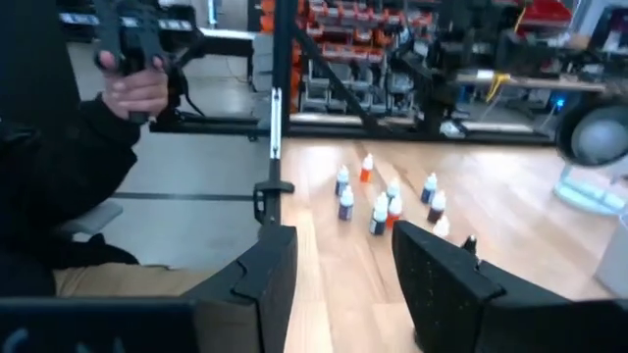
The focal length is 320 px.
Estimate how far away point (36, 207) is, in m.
0.515
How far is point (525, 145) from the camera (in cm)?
80.5
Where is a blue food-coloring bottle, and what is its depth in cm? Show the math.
Pixel: (345, 210)
Endpoints: (344, 220), (349, 185)
Size in pixels = sqrt((349 - 344)^2 + (220 - 185)^2) = 35 px
Actual size: about 5.1 cm
Distance from the camera = focal length * actual size / size in pixels = 320 * 5.1 / 35 = 46.6 cm
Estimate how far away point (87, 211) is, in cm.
60.0
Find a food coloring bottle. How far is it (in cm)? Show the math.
Pixel: (439, 201)
Endpoints: (433, 222), (441, 191)
Size in pixels = sqrt((441 - 433)^2 + (222 - 191)^2) = 32 px
Actual size: about 4.8 cm
Distance from the camera = focal length * actual size / size in pixels = 320 * 4.8 / 32 = 48.0 cm
